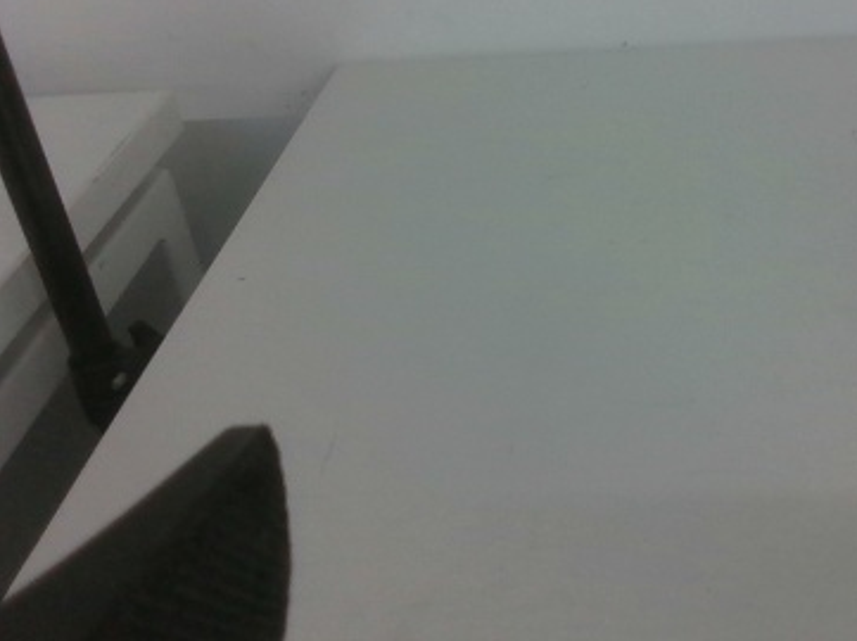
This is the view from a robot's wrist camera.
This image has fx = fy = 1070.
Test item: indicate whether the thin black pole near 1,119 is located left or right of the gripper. left
